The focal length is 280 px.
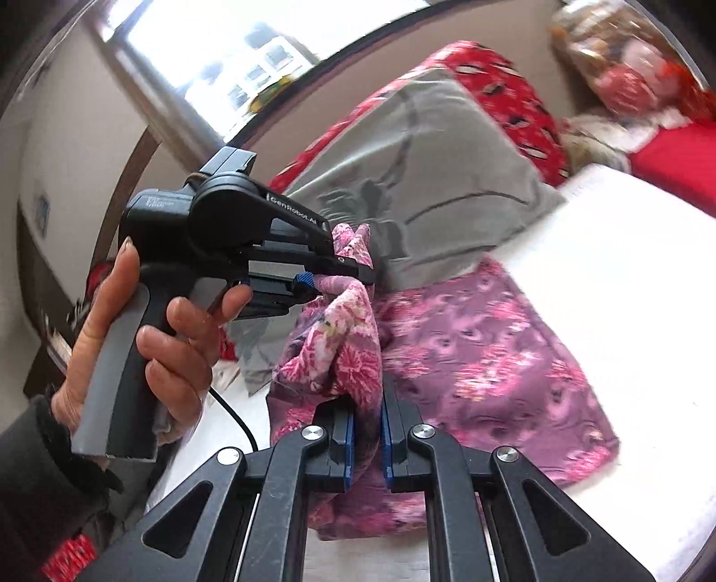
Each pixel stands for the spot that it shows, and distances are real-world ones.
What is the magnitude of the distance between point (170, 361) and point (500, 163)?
0.42m

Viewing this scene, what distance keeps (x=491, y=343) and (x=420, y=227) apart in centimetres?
19.8

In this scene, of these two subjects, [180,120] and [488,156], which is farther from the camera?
[180,120]

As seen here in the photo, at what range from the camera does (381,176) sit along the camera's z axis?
1.194ft

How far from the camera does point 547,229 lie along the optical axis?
11.56 inches

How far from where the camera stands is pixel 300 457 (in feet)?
0.21

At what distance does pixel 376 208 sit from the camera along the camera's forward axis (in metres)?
0.38

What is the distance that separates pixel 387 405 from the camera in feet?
0.31

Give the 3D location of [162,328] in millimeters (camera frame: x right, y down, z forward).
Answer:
(-94, 11, 104)

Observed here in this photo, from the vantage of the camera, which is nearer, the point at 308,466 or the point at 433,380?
the point at 308,466

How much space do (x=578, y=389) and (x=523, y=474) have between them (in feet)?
0.49

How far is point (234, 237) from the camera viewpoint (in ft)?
0.37

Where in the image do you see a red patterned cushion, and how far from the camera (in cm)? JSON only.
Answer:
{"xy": [506, 99], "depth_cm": 35.0}

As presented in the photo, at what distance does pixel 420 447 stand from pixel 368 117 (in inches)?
17.32

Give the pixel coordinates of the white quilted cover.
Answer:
(627,269)

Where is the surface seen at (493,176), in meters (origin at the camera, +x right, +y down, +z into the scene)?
(0.182, -0.177, 0.321)

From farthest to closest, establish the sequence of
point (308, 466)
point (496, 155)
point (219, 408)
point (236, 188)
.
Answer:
point (219, 408) > point (496, 155) > point (236, 188) > point (308, 466)

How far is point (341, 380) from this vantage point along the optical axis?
9.3cm

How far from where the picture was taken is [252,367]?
48.8cm
